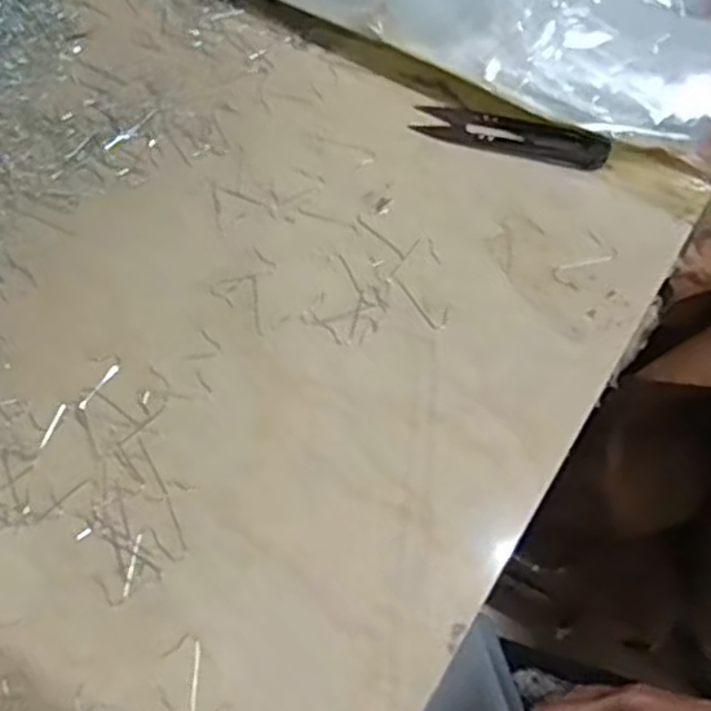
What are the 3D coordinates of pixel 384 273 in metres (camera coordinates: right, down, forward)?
(0.013, -0.043, 0.423)

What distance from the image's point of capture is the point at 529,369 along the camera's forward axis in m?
0.407

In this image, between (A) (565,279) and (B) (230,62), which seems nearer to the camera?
(A) (565,279)

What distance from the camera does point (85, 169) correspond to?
436 millimetres

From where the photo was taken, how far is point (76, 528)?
0.357 meters

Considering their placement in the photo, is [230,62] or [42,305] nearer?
[42,305]

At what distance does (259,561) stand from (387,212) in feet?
0.631

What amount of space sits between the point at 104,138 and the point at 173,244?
0.085 m

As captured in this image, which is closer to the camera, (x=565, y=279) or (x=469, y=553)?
(x=469, y=553)

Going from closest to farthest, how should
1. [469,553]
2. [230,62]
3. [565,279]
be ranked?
[469,553]
[565,279]
[230,62]

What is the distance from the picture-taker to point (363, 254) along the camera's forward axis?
0.427 meters

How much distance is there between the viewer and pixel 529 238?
1.438ft

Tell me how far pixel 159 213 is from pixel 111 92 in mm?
94

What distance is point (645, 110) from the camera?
43.7cm

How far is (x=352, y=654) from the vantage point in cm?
34.9

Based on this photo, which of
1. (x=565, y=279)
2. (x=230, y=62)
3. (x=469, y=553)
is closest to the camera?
(x=469, y=553)

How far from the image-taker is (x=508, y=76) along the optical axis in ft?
1.464

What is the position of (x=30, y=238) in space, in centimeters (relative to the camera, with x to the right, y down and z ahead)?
(-17.4, -6.3, 41.5)

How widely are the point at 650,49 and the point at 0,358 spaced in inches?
14.29

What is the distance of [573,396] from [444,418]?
62 mm

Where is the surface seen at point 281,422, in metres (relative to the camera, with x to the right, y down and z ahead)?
(-0.037, 0.031, 0.388)

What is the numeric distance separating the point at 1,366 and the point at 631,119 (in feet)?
1.131

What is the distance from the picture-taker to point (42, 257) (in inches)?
16.18
